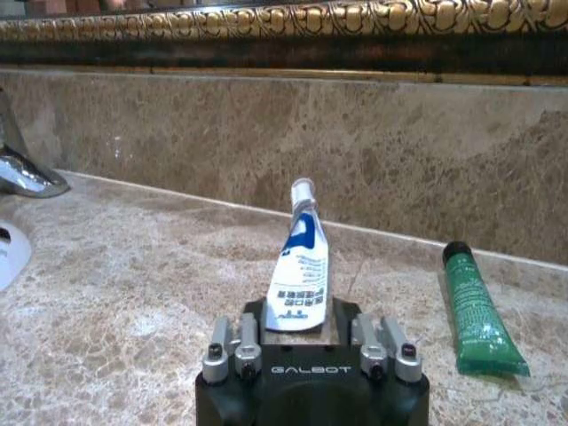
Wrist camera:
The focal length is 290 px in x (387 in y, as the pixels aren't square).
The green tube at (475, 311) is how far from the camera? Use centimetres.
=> 20 cm.
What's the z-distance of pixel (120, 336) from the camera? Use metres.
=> Its depth is about 0.21 m.
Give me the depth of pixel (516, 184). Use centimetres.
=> 27 cm or so.
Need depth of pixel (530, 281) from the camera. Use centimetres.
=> That's 26 cm.
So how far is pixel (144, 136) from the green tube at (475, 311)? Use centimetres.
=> Estimated: 42 cm.
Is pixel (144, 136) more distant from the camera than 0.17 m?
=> yes
